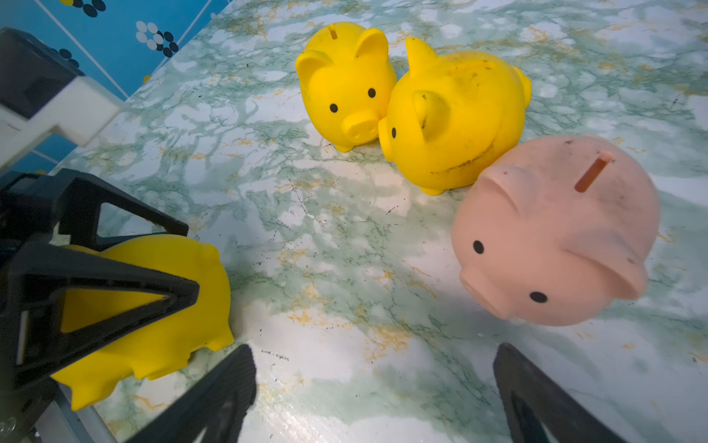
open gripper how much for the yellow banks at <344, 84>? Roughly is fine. That'd be about 9 cm.
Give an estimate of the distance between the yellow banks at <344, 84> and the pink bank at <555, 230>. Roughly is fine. I get 19 cm.
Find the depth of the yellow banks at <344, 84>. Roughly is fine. About 22 cm from the camera.
